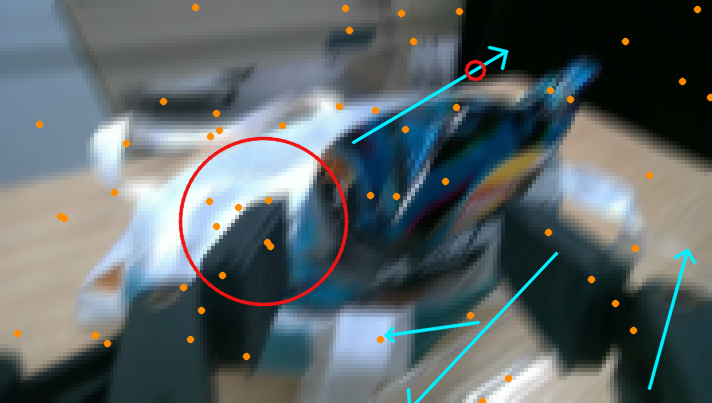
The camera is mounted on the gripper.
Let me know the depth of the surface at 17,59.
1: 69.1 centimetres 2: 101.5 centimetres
2
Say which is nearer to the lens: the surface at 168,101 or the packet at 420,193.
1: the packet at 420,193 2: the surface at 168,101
1
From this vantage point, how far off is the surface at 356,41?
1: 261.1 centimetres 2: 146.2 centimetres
2
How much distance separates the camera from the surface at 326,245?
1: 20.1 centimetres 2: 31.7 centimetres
1
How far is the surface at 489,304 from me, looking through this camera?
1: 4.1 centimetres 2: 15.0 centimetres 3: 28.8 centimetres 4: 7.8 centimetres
3
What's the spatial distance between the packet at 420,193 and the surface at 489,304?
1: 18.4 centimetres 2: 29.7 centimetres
1
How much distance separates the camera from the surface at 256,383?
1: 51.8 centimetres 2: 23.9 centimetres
2
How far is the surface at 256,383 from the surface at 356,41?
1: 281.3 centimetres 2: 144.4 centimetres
2
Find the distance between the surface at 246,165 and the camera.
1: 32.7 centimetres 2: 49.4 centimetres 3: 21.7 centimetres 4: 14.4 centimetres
1
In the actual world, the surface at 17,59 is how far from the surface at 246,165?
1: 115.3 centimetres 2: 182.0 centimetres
1
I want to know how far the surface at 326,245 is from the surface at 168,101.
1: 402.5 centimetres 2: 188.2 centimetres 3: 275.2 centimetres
2
